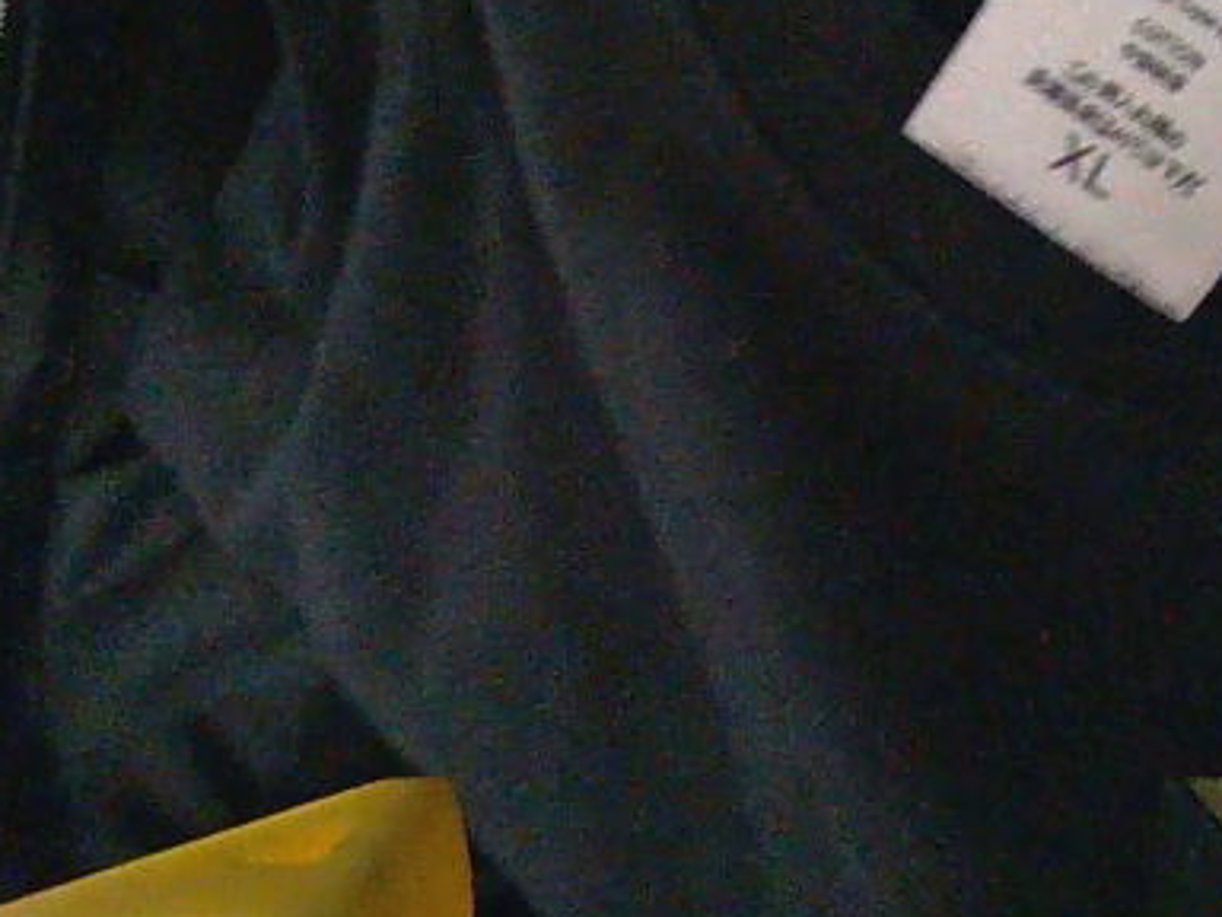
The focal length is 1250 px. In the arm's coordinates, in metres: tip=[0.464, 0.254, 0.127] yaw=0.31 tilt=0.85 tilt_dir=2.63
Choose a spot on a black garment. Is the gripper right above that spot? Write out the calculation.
Black garment: at (803, 558)
Spot straight below the gripper: (990, 786)
Offset right in the picture: about -0.016 m
Offset up in the picture: about 0.021 m
Picture right, in the arm's axes = (cos(yaw), sin(yaw)) = (cos(0.31), sin(0.31)) = (0.952, 0.305)
Picture up, in the arm's axes = (-sin(yaw), cos(yaw)) = (-0.305, 0.952)
Move = offset right * picture right + offset up * picture up = -0.016 * (0.952, 0.305) + 0.021 * (-0.305, 0.952) = (-0.022, 0.015) m
New position = tip + move = (0.464, 0.254) + (-0.022, 0.015) = (0.442, 0.269) m
Distance to move = sqrt((-0.022)^2 + 0.015^2) = 0.027 m
Lined up (within 0.02 m)? 0.027 >= 0.02, so no
